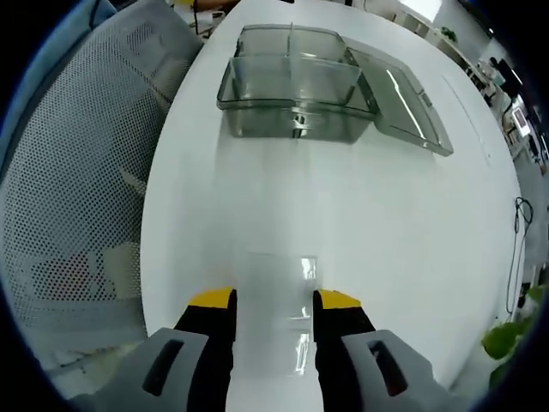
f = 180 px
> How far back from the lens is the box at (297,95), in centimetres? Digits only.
15.5
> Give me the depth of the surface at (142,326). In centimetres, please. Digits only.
10.9
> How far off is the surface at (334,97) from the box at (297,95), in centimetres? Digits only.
3.7
